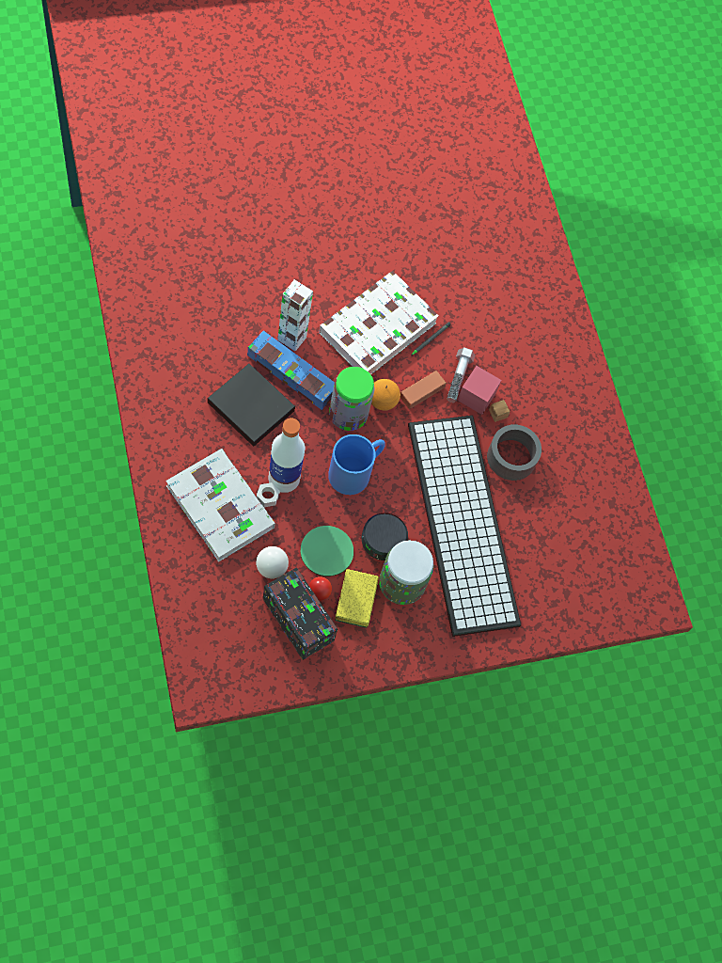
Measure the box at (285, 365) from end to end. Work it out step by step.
Physical span: about 19.0 cm
Edges: (253, 341), (330, 398)
Apparent span = sqrt((330 - 253)^2 + (398 - 341)^2) = 96 px
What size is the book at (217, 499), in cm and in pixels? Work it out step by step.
Physical span: about 18.6 cm
Edges: (193, 464), (247, 543)
Apparent span = sqrt((247 - 193)^2 + (543 - 464)^2) = 96 px
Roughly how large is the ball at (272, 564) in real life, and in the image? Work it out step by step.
Physical span: about 5.6 cm
Edges: (272, 546), (272, 577)
Apparent span = 577 - 546 = 31 px
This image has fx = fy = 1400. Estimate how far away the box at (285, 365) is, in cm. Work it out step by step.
Distance from the camera = focal length * physical span / apparent span = 1400 * 19.0 / 96 = 277.1 cm
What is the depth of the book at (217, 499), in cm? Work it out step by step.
Distance from the camera = focal length * physical span / apparent span = 1400 * 18.6 / 96 = 271.3 cm
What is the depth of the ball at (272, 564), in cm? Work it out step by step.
Distance from the camera = focal length * physical span / apparent span = 1400 * 5.6 / 31 = 252.9 cm
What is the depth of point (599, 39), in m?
4.21
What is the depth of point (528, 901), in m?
3.19
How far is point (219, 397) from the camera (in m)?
2.69
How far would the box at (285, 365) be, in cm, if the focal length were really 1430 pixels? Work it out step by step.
Distance from the camera = focal length * physical span / apparent span = 1430 * 19.0 / 96 = 283.0 cm
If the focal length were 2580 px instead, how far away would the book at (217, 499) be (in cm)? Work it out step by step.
Distance from the camera = focal length * physical span / apparent span = 2580 * 18.6 / 96 = 499.9 cm
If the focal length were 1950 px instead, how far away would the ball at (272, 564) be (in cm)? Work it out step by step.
Distance from the camera = focal length * physical span / apparent span = 1950 * 5.6 / 31 = 352.3 cm
